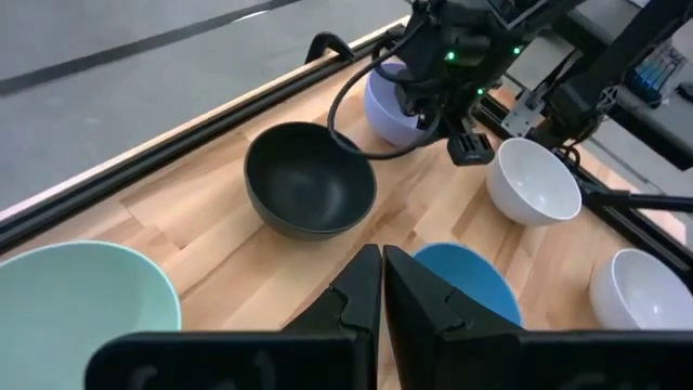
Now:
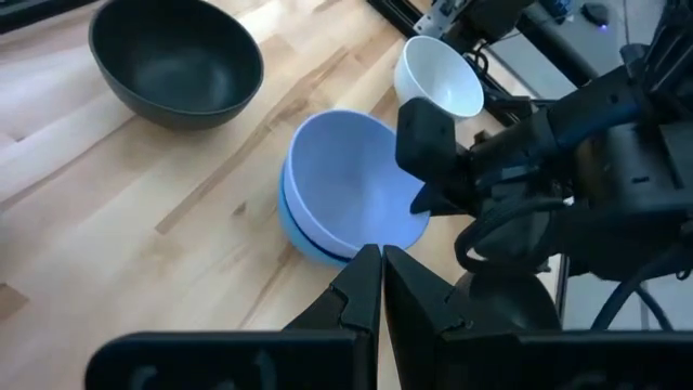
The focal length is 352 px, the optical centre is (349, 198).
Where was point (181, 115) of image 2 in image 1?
[310, 234]
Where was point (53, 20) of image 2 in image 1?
[210, 145]
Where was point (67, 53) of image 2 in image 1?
[218, 172]
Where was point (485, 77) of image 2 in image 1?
[578, 170]
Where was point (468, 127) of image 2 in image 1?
[562, 223]
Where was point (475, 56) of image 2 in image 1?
[566, 150]
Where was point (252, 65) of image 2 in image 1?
[365, 182]
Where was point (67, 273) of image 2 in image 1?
hidden
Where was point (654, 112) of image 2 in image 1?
moved
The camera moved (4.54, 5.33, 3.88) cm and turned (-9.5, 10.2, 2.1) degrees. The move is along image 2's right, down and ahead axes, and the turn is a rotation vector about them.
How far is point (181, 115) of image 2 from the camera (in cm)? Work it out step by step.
Same point in image 1: (310, 234)
Lens distortion: small
Without the rotation = (310, 234) rotated by (9.5, -10.2, -2.1) degrees = (245, 178)
Parallax in x = 245 - 181 = 64 px
Pixels from centre = 245 - 349 = -104 px
Depth = (focal length * move right - pixels from centre * move ahead) / parallax = (352 * 4.54 - (-104) * 3.88) / 64 = (1598.08 - (-403.52)) / 64 = 2001.6 / 64 = 31.3 cm
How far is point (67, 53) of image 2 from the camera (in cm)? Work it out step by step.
Same point in image 1: (218, 172)
Lens distortion: small
Without the rotation = (218, 172) rotated by (9.5, -10.2, -2.1) degrees = (134, 113)
Parallax in x = 134 - 67 = 67 px
Pixels from centre = 134 - 349 = -215 px
Depth = (focal length * move right - pixels from centre * move ahead) / parallax = (352 * 4.54 - (-215) * 3.88) / 67 = (1598.08 - (-834.2)) / 67 = 2432.28 / 67 = 36.3 cm
